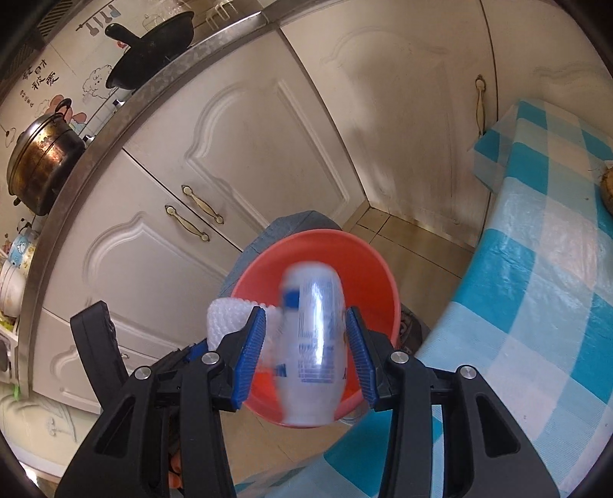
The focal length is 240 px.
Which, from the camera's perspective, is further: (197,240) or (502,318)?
(197,240)

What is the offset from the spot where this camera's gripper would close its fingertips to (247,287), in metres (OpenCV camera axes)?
(-0.081, 0.008, 0.173)

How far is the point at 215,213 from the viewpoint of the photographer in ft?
1.531

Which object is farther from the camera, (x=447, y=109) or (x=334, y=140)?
(x=334, y=140)

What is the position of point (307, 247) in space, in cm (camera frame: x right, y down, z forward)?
(-0.1, -0.8, 30.1)

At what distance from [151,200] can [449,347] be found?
49.2 centimetres

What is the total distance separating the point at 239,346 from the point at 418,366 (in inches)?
2.69

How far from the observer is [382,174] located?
24.25 inches

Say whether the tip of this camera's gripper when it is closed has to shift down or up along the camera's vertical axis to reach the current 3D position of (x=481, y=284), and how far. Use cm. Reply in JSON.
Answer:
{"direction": "up", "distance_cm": 1.9}

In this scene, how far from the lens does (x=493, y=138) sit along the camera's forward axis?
24.7 cm

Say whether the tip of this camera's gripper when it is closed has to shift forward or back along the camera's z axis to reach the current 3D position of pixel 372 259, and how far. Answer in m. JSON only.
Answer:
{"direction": "forward", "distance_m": 0.110}

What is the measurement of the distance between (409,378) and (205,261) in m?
0.531

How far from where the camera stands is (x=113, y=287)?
15.04 inches

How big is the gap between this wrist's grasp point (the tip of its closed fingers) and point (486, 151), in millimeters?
386

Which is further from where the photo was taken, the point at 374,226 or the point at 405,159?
the point at 374,226

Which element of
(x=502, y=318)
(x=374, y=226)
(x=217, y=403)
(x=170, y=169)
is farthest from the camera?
(x=374, y=226)

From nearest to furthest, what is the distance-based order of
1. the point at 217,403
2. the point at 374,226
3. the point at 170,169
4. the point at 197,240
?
the point at 217,403 < the point at 170,169 < the point at 197,240 < the point at 374,226

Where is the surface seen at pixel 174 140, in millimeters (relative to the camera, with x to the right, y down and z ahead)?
(-251, -213, 354)

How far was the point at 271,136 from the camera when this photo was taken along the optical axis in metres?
0.482

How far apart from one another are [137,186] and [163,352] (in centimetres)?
45.7

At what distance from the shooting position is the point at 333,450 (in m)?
0.094

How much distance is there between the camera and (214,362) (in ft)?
0.239

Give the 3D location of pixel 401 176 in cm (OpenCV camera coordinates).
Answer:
(24.5, -20.2, 56.4)

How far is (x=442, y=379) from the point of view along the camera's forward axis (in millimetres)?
69

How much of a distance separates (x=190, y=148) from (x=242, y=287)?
300 mm

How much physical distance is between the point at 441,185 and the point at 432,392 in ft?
1.746

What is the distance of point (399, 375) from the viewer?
70 mm
